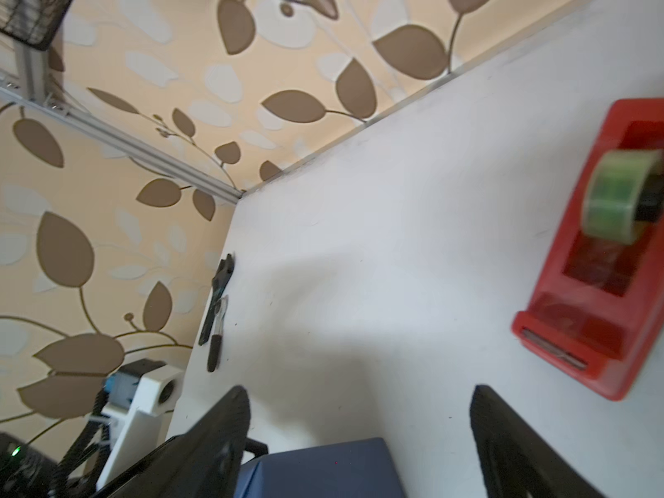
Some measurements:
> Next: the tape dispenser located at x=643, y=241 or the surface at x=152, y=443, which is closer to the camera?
the tape dispenser located at x=643, y=241
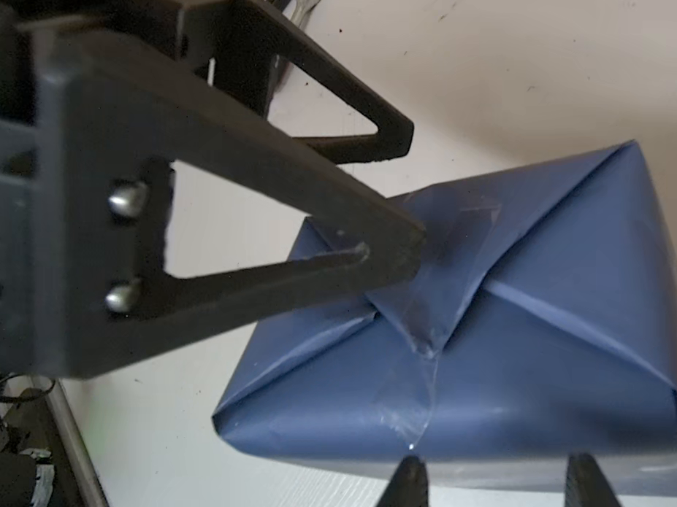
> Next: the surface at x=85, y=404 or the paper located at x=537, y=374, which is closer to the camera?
the paper located at x=537, y=374
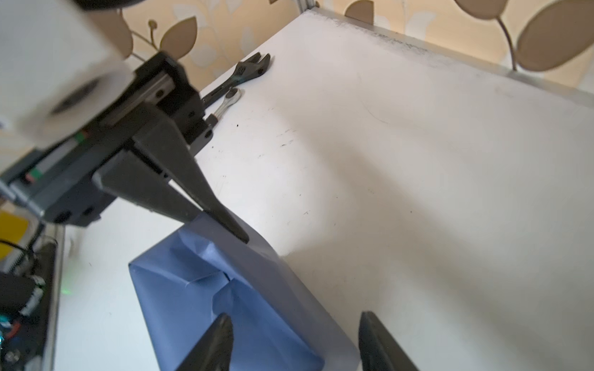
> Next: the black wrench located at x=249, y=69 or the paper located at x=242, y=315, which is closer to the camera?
the paper
